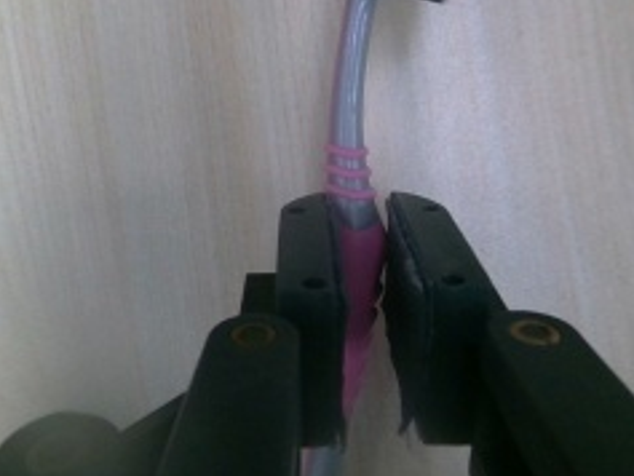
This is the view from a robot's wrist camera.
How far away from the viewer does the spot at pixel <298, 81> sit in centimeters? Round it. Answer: 12cm
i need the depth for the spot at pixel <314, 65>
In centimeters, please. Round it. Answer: 12cm
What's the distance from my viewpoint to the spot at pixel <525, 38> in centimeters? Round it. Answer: 12cm
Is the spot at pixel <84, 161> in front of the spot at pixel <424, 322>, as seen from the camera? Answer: no
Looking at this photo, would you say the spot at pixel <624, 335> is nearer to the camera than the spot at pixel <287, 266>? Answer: no
